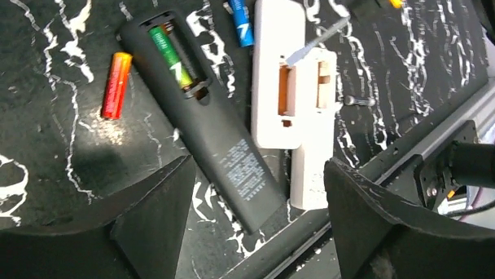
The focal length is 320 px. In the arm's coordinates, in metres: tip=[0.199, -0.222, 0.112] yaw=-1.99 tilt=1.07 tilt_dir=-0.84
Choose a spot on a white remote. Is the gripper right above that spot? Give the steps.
White remote: pixel (278, 46)
Spot straight below the gripper: (174, 155)
Error right in the picture ≈ 0.080 m
Error up in the picture ≈ 0.090 m
Picture right, in the arm's axes = (cos(yaw), sin(yaw)) = (cos(-1.99), sin(-1.99)) = (-0.407, -0.913)
Picture up, in the arm's axes = (-sin(yaw), cos(yaw)) = (0.913, -0.407)
Move = error right × picture right + error up × picture up = 0.080 × (-0.407, -0.913) + 0.090 × (0.913, -0.407) = (0.050, -0.110) m
Target = tip + move = (0.199, -0.222) + (0.050, -0.110) = (0.249, -0.332) m
Length of the move = √(0.050² + (-0.110)²) = 0.121 m
Lined up (within 0.02 m)? 0.121 ≥ 0.02, so no
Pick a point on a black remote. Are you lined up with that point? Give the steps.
Black remote: pixel (214, 142)
Spot straight below the gripper: (174, 155)
Error right in the picture ≈ 0.022 m
Error up in the picture ≈ 0.009 m
Picture right, in the arm's axes = (cos(yaw), sin(yaw)) = (cos(-1.99), sin(-1.99)) = (-0.407, -0.913)
Picture up, in the arm's axes = (-sin(yaw), cos(yaw)) = (0.913, -0.407)
Move = error right × picture right + error up × picture up = 0.022 × (-0.407, -0.913) + 0.009 × (0.913, -0.407) = (-0.001, -0.024) m
Target = tip + move = (0.199, -0.222) + (-0.001, -0.024) = (0.198, -0.246) m
Length of the move = √((-0.001)² + (-0.024)²) = 0.024 m
Lined up (within 0.02 m)? 0.024 ≥ 0.02, so no
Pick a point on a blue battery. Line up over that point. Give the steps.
Blue battery: pixel (240, 8)
Spot straight below the gripper: (174, 155)
Error right in the picture ≈ 0.046 m
Error up in the picture ≈ 0.117 m
Picture right, in the arm's axes = (cos(yaw), sin(yaw)) = (cos(-1.99), sin(-1.99)) = (-0.407, -0.913)
Picture up, in the arm's axes = (-sin(yaw), cos(yaw)) = (0.913, -0.407)
Move = error right × picture right + error up × picture up = 0.046 × (-0.407, -0.913) + 0.117 × (0.913, -0.407) = (0.088, -0.090) m
Target = tip + move = (0.199, -0.222) + (0.088, -0.090) = (0.287, -0.312) m
Length of the move = √(0.088² + (-0.090)²) = 0.126 m
Lined up to begin with (within 0.02 m)? 0.126 ≥ 0.02, so no
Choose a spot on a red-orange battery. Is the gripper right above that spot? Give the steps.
Red-orange battery: pixel (115, 85)
Spot straight below the gripper: (174, 155)
Error right in the picture ≈ -0.044 m
Error up in the picture ≈ 0.044 m
Picture right, in the arm's axes = (cos(yaw), sin(yaw)) = (cos(-1.99), sin(-1.99)) = (-0.407, -0.913)
Picture up, in the arm's axes = (-sin(yaw), cos(yaw)) = (0.913, -0.407)
Move = error right × picture right + error up × picture up = -0.044 × (-0.407, -0.913) + 0.044 × (0.913, -0.407) = (0.058, 0.022) m
Target = tip + move = (0.199, -0.222) + (0.058, 0.022) = (0.257, -0.200) m
Length of the move = √(0.058² + 0.022²) = 0.062 m
Lined up (within 0.02 m)? 0.062 ≥ 0.02, so no
